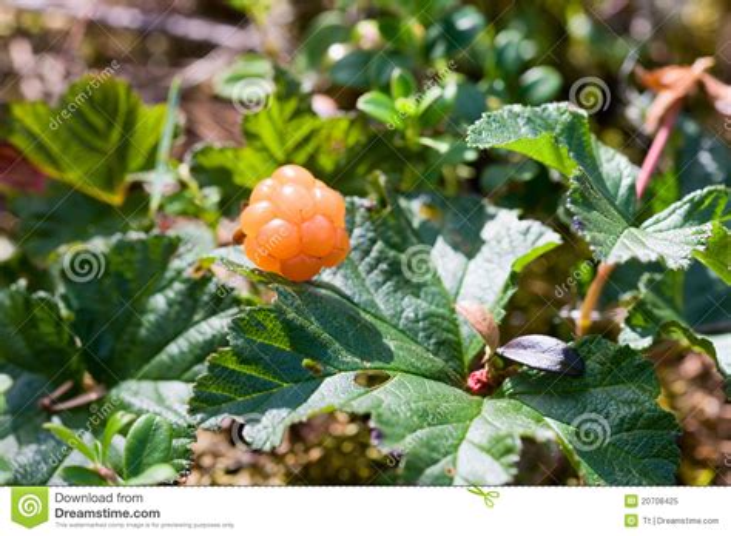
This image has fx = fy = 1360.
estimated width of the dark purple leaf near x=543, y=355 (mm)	6
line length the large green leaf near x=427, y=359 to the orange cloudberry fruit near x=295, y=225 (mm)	36
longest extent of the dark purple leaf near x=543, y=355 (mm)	15
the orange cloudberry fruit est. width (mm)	19
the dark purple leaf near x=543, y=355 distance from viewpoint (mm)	240
